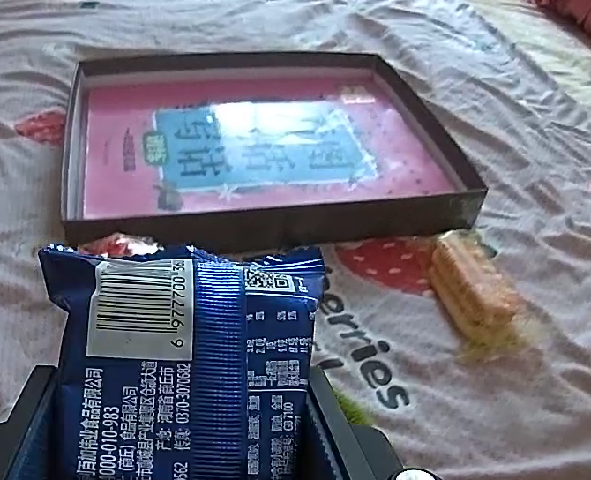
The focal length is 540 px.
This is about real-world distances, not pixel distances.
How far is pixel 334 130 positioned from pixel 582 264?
0.240 metres

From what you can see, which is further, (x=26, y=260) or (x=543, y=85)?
(x=543, y=85)

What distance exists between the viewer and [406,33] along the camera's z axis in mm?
663

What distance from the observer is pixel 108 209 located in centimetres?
36.1

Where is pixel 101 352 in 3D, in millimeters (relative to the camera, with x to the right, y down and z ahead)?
(-39, 23, 103)

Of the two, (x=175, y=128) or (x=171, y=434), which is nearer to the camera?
(x=171, y=434)

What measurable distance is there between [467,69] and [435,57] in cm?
4.3

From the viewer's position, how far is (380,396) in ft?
0.923

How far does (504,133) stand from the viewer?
0.524 m

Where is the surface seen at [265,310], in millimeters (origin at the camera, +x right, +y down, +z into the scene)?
(-6, 15, 116)

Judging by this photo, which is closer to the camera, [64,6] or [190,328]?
[190,328]

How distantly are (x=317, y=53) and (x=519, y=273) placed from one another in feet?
0.968

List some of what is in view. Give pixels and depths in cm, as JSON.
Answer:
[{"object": "blue snack packet", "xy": [188, 384], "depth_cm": 10.4}]

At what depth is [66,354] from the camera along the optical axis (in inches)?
4.04

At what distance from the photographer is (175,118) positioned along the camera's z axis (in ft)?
1.503

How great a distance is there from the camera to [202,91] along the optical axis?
0.494 metres

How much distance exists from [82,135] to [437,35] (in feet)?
1.603

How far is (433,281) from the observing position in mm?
349
